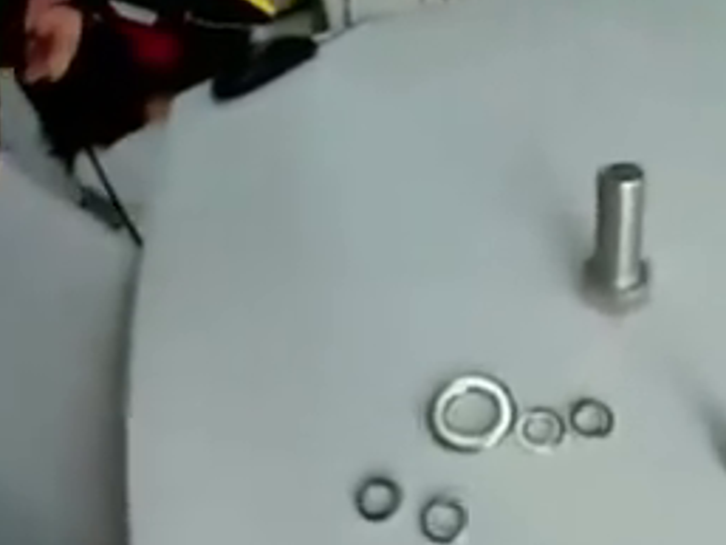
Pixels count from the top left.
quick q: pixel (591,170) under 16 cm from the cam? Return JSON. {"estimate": false}
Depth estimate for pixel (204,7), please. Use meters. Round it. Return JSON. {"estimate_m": 0.26}
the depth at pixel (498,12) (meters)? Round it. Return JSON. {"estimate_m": 0.56}
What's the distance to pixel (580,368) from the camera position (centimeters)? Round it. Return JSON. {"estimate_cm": 23}
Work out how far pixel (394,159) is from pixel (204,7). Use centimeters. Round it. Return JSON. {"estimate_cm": 16}
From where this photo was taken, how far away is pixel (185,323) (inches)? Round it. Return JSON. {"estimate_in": 13}
